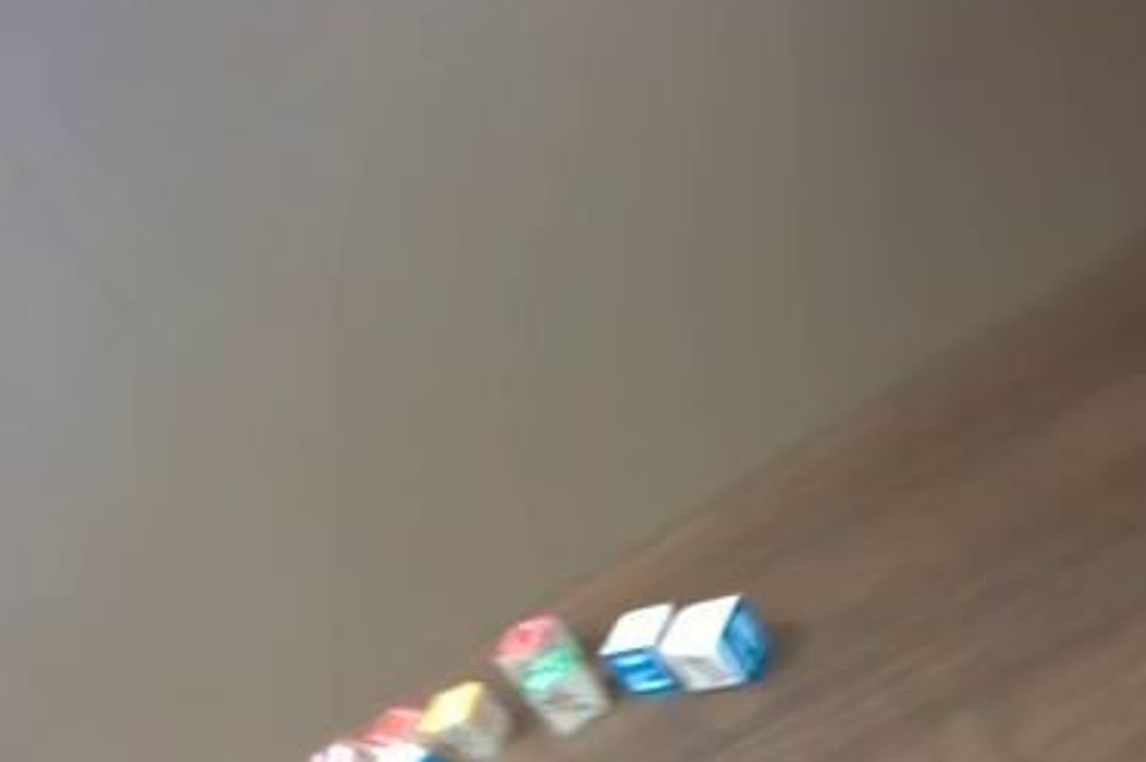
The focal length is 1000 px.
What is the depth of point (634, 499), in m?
0.632
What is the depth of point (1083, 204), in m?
0.568
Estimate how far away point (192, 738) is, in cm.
68.9
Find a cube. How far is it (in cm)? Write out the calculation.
Pixel: (717, 637)
Edges: (661, 654), (767, 633)
Span in pixels = √((767 - 661)² + (654 - 633)²) = 108 px
Actual span ≈ 4.9 cm
Distance from the camera = focal length · actual span / span in pixels = 1000 · 4.9 / 108 = 45.4 cm
